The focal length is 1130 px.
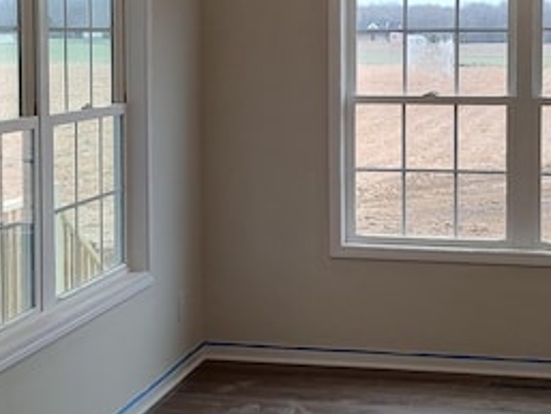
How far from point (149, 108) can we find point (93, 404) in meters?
1.24

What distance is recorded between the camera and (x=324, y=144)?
541 cm

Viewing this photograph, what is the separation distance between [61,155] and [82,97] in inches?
10.9

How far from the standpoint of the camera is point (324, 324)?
555cm

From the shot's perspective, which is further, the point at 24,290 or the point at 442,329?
the point at 442,329

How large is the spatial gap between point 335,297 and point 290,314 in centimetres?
24

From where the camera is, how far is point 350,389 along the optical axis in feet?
16.9

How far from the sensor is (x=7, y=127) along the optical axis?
3.76 metres

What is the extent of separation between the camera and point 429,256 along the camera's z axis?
537cm

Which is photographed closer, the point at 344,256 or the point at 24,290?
the point at 24,290

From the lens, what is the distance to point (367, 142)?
5.46 metres

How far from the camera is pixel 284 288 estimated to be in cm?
559

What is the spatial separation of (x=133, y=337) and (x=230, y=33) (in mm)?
1566

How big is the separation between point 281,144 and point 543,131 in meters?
1.24

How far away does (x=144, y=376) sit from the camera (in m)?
4.95

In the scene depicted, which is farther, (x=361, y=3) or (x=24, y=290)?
(x=361, y=3)

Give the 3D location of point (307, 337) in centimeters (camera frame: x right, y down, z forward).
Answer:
(16, 63, 557)

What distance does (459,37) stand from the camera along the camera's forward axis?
5.28m

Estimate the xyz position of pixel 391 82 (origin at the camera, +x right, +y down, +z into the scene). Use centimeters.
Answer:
(55, -60, 539)

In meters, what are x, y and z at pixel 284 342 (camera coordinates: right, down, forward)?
(0.04, 0.65, 5.61)

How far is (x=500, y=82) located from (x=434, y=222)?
73cm
